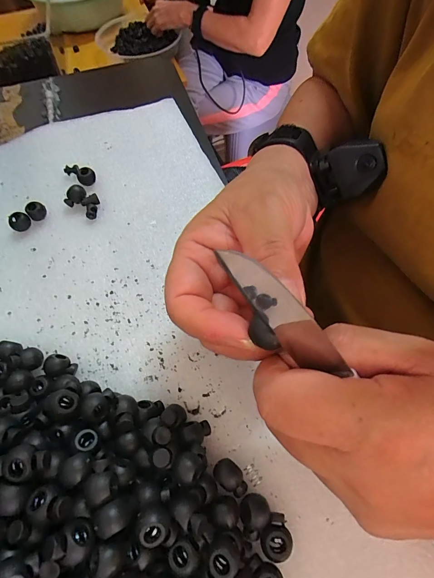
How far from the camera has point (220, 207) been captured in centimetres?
16.5

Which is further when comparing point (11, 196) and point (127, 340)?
point (11, 196)

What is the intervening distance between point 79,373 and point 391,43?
0.299 m

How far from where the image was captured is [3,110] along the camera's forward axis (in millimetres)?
371

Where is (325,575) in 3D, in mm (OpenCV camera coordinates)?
(55, 145, 160)

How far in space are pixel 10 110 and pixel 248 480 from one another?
0.455 m

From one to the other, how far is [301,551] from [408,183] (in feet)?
0.675

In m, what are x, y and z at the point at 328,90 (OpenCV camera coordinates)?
(0.094, -0.168, 0.268)

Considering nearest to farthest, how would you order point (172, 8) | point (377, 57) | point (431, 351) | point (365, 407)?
point (365, 407) → point (431, 351) → point (377, 57) → point (172, 8)

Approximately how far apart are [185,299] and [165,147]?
0.225 metres

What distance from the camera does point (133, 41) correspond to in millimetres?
872

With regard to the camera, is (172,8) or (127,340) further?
(172,8)

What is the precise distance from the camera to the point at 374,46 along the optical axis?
21.6cm

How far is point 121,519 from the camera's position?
0.142 m

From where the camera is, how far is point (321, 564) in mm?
162

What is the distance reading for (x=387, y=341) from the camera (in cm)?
13.0

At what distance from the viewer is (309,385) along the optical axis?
11.5cm

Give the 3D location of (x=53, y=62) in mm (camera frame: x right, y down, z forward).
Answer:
(-374, -518, 725)

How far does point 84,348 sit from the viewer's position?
0.218m

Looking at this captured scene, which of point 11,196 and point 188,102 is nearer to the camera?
point 11,196

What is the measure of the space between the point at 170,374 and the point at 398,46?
261 millimetres

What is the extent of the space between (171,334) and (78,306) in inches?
2.92

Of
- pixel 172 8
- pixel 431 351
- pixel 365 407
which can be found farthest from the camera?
pixel 172 8
